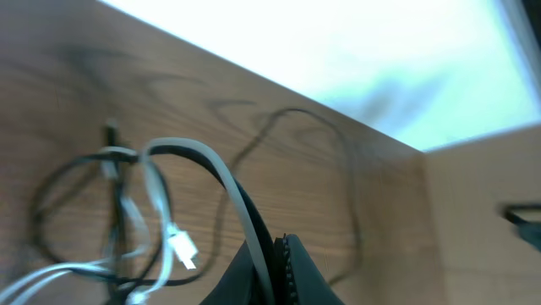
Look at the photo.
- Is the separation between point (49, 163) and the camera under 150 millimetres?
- No
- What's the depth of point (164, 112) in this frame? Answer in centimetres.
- About 40 centimetres from the camera.
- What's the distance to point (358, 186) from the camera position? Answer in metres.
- Maybe 0.70 metres.
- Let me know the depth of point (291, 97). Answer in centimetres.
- About 60 centimetres from the camera.
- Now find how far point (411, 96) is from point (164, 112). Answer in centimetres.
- It comes to 55 centimetres.
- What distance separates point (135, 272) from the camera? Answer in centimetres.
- 33 centimetres from the camera.
